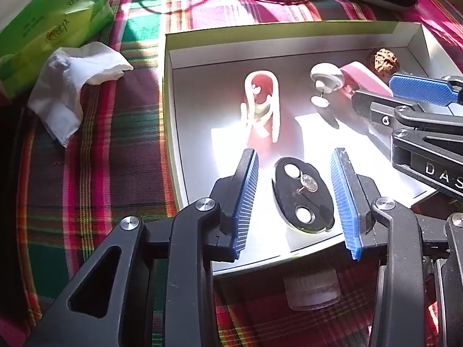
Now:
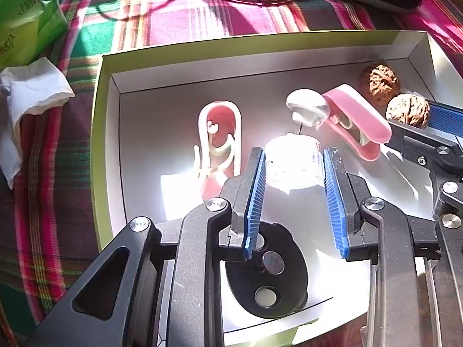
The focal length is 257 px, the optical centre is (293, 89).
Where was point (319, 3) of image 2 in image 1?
[331, 2]
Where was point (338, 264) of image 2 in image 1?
hidden
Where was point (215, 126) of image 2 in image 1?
[258, 88]
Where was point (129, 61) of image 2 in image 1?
[184, 40]
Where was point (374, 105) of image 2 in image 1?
[379, 77]
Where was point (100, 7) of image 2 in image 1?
[143, 3]
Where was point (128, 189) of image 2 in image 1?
[183, 141]
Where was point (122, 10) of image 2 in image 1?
[164, 5]
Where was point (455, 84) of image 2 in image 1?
[448, 68]
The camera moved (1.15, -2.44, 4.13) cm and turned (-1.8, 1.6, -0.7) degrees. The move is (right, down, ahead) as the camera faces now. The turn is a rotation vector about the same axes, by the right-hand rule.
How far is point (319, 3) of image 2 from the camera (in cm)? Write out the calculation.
In image 1: (331, 2)
Lens distortion: small
Corrected for the turn = (331, 2) rotated by (1.8, -1.6, 0.7) degrees = (325, -6)
Parallax in y = -6 - 3 = -9 px, too small to triangulate
Estimated depth ~ 23.8 cm
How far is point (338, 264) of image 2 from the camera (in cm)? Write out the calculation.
In image 1: hidden, so can't triangulate
Estimated depth ~ 10.9 cm
